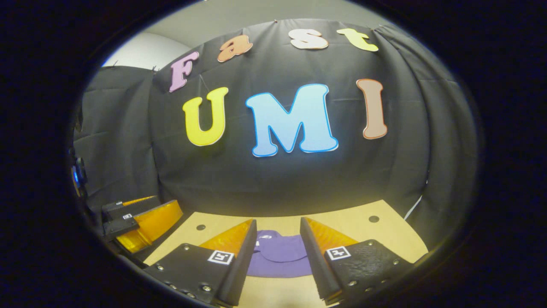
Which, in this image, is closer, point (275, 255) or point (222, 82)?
point (275, 255)

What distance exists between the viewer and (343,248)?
0.206ft

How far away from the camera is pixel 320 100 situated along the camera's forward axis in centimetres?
50.4

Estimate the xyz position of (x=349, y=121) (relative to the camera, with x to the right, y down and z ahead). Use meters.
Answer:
(0.326, -0.179, 0.509)

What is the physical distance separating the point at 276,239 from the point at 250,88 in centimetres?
74.6

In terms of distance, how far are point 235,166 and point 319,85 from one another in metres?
0.568

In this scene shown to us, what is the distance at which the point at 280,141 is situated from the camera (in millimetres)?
567

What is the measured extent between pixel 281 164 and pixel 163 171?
0.818 metres

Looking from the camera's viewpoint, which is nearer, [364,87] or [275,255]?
[275,255]

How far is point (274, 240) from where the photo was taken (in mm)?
460

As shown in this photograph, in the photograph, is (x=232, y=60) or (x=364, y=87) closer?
(x=364, y=87)

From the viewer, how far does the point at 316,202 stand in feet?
2.009

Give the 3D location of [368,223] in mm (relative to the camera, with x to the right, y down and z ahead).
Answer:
(431, 342, 441)

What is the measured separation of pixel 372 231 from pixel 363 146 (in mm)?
438

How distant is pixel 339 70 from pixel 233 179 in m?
0.795

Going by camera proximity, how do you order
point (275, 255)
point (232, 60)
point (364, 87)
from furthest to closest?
point (232, 60) > point (364, 87) > point (275, 255)

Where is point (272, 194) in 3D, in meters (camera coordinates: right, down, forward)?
(-0.008, 0.199, 0.628)

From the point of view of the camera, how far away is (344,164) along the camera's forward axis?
0.551 meters

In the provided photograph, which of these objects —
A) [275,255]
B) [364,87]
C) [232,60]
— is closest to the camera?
[275,255]

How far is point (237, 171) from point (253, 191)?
0.134 metres

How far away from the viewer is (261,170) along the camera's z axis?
1.995 feet

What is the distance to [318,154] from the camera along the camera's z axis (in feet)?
1.826

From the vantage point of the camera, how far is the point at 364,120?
498 mm
